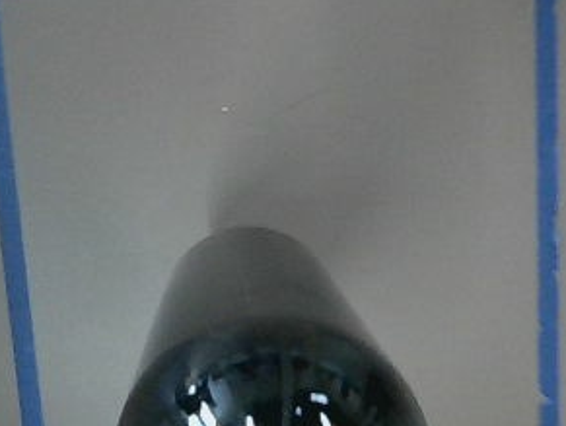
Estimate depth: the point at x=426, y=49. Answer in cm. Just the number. 40.3
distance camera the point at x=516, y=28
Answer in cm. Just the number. 40.5
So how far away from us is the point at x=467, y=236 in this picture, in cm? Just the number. 41.4
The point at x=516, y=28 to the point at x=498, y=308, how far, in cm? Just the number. 12.6
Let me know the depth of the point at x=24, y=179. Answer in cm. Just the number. 39.3
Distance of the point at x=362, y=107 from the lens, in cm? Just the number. 40.3
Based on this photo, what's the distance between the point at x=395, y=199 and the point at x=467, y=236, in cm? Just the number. 3.7
